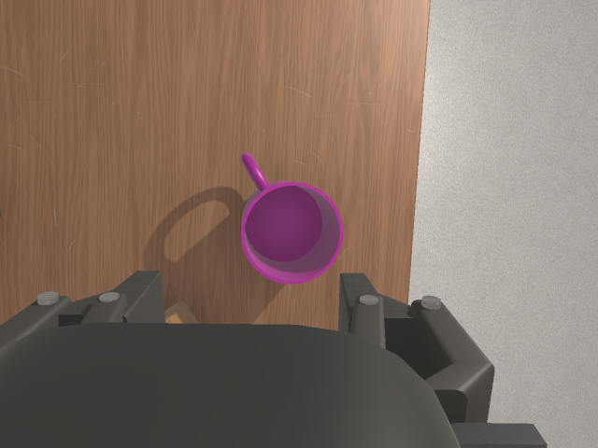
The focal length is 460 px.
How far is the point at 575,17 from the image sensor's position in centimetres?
131.5

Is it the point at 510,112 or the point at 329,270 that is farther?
the point at 510,112

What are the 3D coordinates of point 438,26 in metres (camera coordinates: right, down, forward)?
(0.388, -0.549, 1.271)

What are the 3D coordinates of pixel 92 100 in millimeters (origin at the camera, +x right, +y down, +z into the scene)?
(-200, -120, 443)

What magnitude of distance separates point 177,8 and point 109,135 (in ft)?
0.46

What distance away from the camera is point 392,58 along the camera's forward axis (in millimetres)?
474

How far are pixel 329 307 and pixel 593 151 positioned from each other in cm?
125.2

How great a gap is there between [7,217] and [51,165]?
6.6cm

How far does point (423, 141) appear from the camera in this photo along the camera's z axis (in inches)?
51.13

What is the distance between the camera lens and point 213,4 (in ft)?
1.47

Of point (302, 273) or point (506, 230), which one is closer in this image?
point (302, 273)

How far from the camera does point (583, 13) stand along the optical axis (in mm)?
1316

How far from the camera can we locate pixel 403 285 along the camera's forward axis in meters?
0.50

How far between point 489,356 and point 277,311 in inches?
44.42

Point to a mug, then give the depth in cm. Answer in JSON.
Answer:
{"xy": [289, 229], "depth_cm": 47.5}

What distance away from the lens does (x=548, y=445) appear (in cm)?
144.6

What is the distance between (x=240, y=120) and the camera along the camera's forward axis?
462 millimetres

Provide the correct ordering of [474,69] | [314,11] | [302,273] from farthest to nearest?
[474,69] > [314,11] > [302,273]
